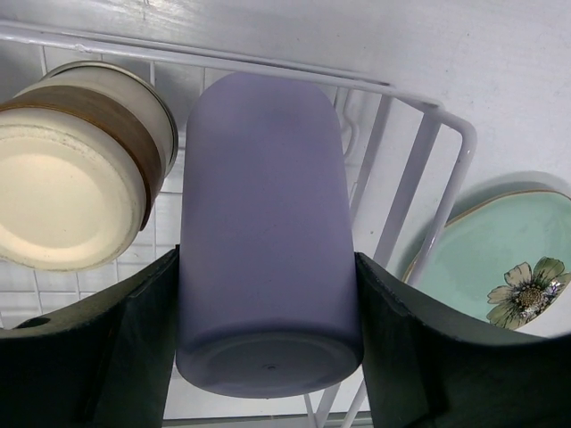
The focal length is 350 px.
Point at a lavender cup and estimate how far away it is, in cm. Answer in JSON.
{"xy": [268, 232], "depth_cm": 11.3}
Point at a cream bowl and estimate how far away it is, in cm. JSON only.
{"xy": [67, 192], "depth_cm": 12.1}
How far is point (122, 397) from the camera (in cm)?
8.8
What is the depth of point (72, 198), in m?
0.122
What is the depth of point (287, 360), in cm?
11.5
